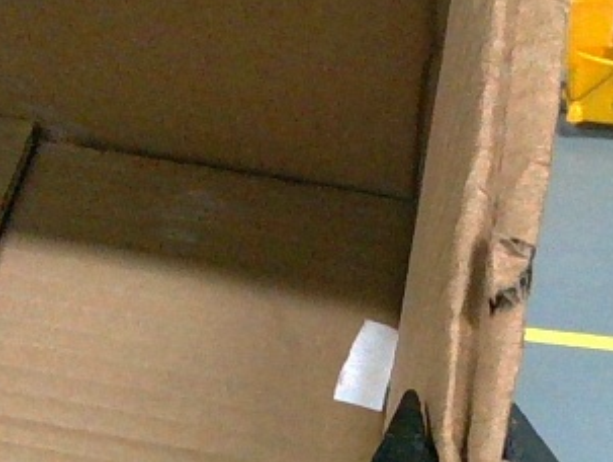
I'm trying to figure out if the point at (516, 311) or the point at (19, 274) is closer to the camera. Which?
the point at (516, 311)
Is the point at (77, 88) out past 20 cm from the camera? (Y/N)
Y
Estimate the distance between the camera and the point at (53, 454). No need to be exact.
approx. 27 cm
What is the depth value of the point at (247, 321)? No need to be exact.
approx. 29 cm
Tell me the distance between the camera and the point at (433, 412). No need to be exact.
approx. 8 cm
What is the depth value of the point at (201, 92)? No need to be exact.
approx. 28 cm
